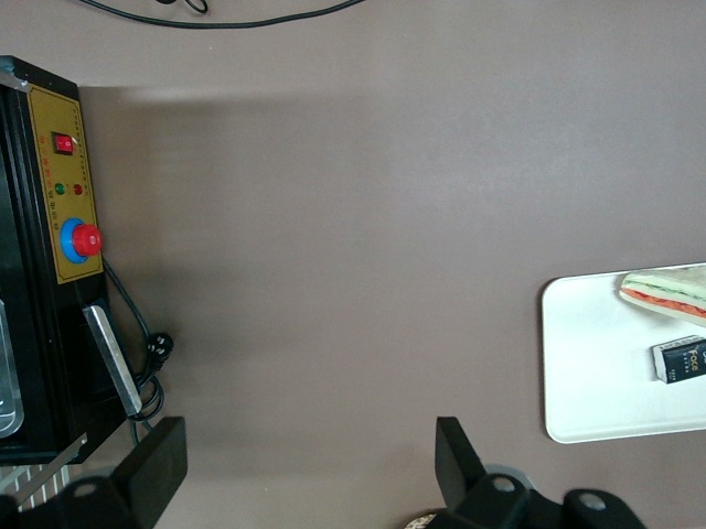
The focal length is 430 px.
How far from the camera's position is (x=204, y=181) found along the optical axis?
557 mm

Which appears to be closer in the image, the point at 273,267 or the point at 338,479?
the point at 273,267

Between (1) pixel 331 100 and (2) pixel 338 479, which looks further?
(2) pixel 338 479

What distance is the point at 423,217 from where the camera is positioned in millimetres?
577

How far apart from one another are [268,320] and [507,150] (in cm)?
39.6

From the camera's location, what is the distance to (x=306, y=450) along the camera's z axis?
0.622m

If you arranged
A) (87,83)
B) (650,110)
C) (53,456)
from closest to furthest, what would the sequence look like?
(53,456), (87,83), (650,110)

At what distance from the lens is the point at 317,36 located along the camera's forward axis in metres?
0.538

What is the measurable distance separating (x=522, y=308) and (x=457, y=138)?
9.91 inches

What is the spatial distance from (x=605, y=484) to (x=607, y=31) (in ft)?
2.157

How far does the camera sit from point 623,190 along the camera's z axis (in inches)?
22.85

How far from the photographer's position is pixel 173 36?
20.82 inches

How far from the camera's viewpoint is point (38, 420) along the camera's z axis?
1.449ft

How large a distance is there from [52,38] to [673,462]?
103.7 centimetres

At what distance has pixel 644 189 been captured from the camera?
58.2cm

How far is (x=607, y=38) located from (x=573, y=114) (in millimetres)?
102

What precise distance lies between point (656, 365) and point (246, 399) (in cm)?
58.3

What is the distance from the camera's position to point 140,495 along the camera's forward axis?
106 mm

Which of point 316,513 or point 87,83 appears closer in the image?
point 87,83

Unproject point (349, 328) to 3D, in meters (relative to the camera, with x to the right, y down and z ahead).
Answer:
(-0.010, 0.082, 0.597)

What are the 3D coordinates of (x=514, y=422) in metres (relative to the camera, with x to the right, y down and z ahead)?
(0.234, 0.225, 0.630)

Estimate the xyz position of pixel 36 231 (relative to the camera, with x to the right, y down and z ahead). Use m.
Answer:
(-0.323, -0.039, 0.430)

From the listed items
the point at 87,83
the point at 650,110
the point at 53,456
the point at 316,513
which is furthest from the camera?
the point at 316,513
